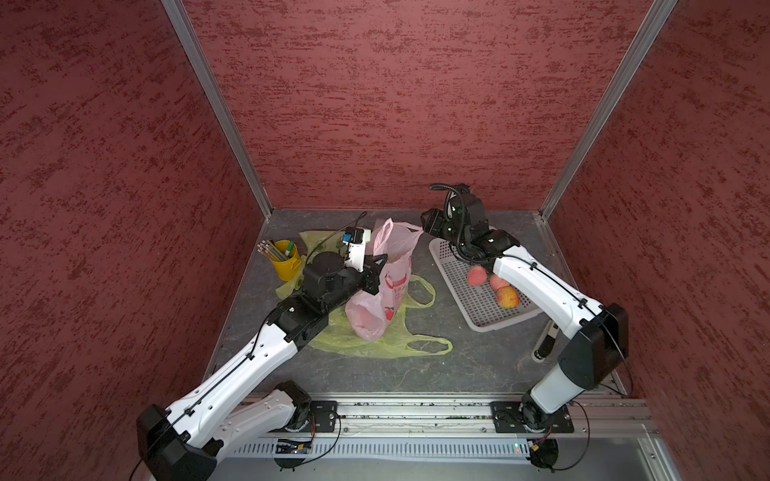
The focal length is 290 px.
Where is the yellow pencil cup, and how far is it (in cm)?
(288, 268), 95.5 cm
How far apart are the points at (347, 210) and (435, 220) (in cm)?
61.1
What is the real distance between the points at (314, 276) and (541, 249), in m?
0.94
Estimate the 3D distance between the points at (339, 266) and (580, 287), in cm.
95.5
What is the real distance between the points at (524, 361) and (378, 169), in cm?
80.2
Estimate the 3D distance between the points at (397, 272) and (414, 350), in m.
0.27
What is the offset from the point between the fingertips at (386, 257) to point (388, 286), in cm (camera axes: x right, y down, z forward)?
0.2, 7.6, 3.0
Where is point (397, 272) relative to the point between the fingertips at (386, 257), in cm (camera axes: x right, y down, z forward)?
2.7, 4.6, 7.0
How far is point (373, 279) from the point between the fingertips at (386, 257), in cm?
10.8
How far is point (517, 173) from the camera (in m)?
1.12
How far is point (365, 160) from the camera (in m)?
1.06
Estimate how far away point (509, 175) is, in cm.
112.4
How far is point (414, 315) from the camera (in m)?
0.94
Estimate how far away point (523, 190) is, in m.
1.19
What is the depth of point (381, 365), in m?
0.84
